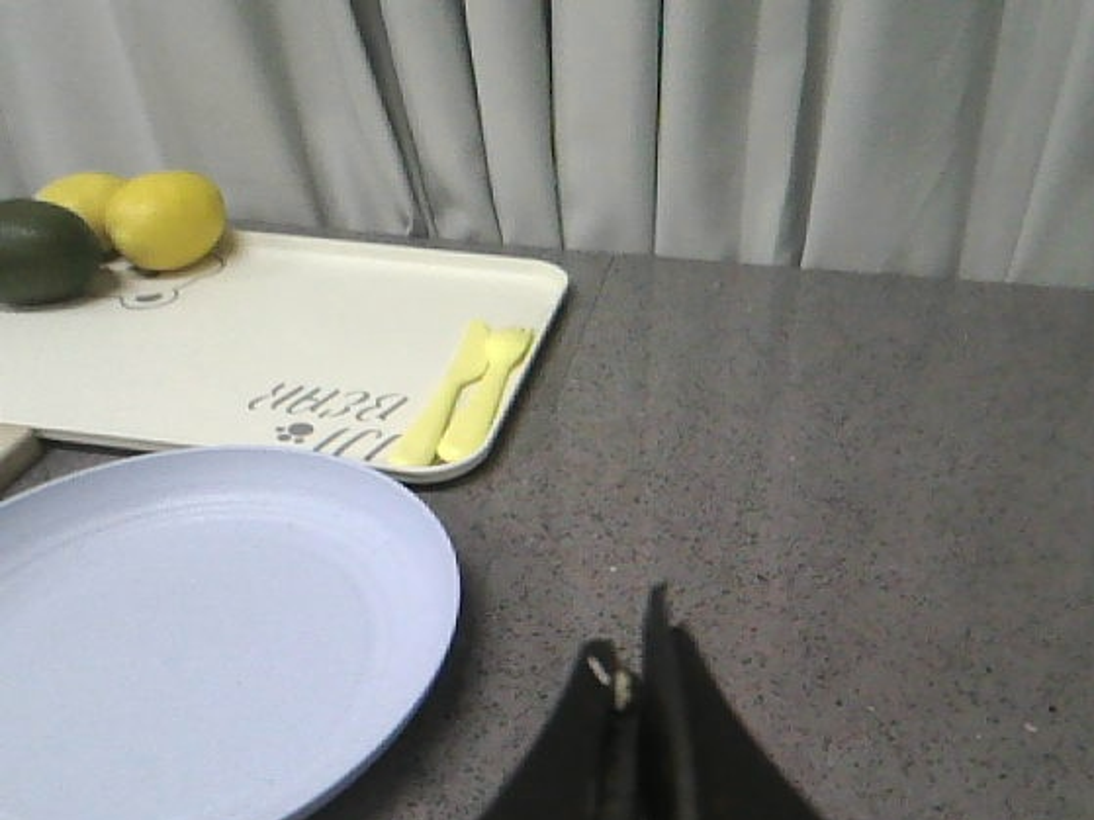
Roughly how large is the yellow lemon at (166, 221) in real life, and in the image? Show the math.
True size: about 6.6 cm
Opposite edges: (166, 171), (166, 269)
Apparent size = 269 - 171 = 98 px
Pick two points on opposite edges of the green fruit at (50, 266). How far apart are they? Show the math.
True size: about 6.1 cm
Opposite edges: (50, 204), (50, 302)
Apparent size = 302 - 204 = 98 px
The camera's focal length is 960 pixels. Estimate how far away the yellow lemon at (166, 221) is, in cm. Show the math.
Distance from the camera = focal length * true size / apparent size = 960 * 6.6 / 98 = 64.7 cm
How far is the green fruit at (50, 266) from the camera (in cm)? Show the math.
Distance from the camera = focal length * true size / apparent size = 960 * 6.1 / 98 = 59.8 cm
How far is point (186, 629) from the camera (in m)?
0.400
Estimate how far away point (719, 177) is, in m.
0.705
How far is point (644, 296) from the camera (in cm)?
67.6
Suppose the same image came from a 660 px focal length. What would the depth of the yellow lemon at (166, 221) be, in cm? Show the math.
Distance from the camera = focal length * true size / apparent size = 660 * 6.6 / 98 = 44.4 cm
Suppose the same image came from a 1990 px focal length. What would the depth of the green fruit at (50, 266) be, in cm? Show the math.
Distance from the camera = focal length * true size / apparent size = 1990 * 6.1 / 98 = 123.9 cm
